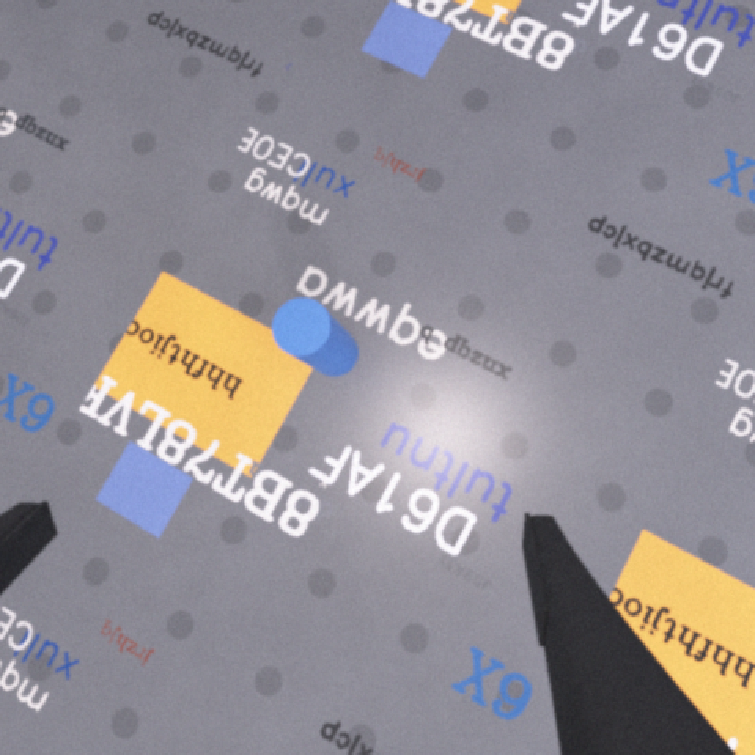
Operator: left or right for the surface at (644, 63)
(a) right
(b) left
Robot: a
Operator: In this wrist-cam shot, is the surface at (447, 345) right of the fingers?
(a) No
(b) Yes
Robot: b
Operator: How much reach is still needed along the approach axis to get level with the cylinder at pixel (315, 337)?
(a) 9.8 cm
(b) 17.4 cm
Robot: a
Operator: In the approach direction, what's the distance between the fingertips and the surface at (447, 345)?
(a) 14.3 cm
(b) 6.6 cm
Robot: a
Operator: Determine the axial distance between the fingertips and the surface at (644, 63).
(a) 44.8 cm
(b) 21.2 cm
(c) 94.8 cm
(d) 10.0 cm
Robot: b
